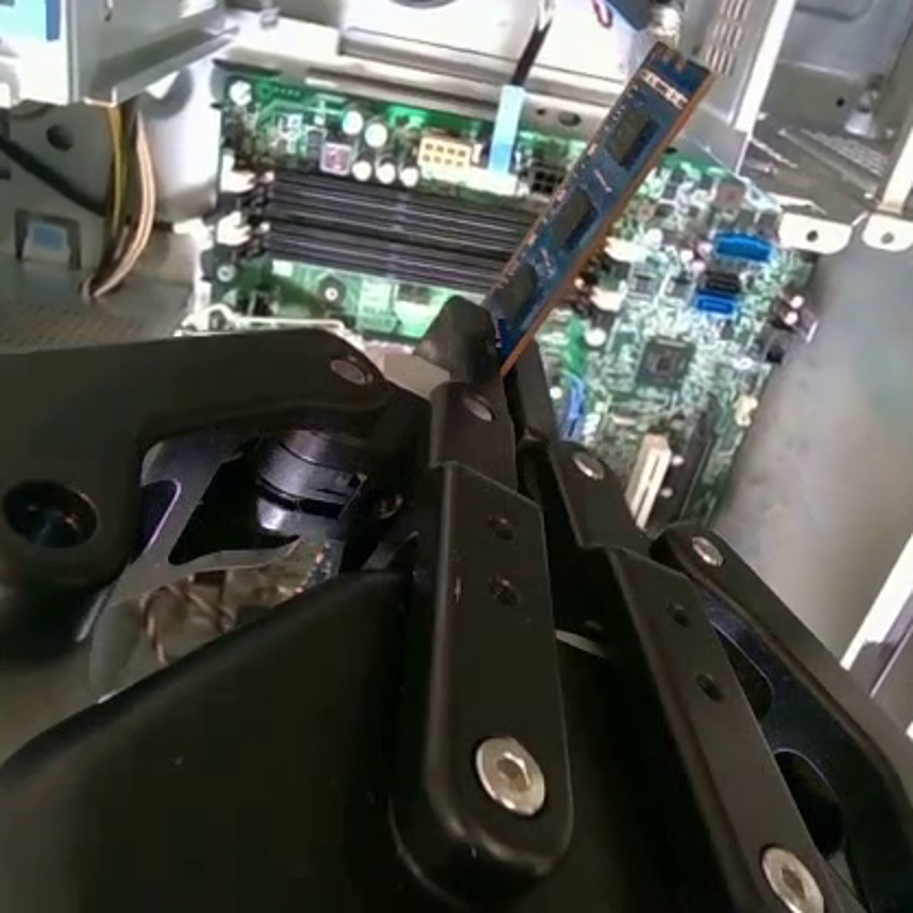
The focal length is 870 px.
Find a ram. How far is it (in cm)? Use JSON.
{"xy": [603, 193], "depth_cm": 13.9}
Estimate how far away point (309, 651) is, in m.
0.074
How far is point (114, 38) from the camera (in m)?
0.207
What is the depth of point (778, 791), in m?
0.072
